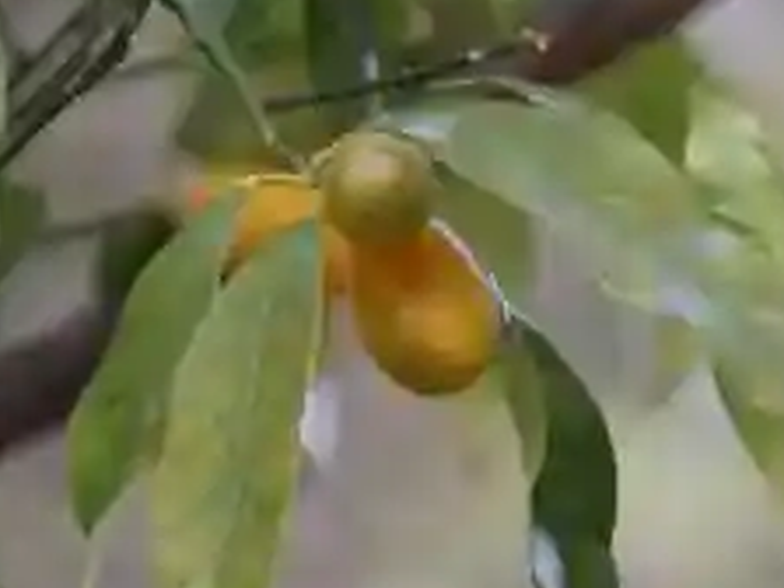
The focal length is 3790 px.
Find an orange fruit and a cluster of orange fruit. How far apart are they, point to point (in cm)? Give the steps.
Orange fruit: pixel (425, 313), depth: about 57.1 cm
Cluster of orange fruit: pixel (383, 257), depth: about 56.7 cm
Offset across the image: about 1.0 cm
Depth offset = 57.1 - 56.7 = 0.4 cm
Straight-line distance = sqrt(offset across the image^2 + depth offset^2) = sqrt(1.0^2 + 0.4^2) = 1.1 cm
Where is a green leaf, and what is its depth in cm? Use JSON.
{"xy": [232, 477], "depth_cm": 53.2}
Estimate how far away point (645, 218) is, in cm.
54.4
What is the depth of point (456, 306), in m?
0.572
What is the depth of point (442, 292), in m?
0.573
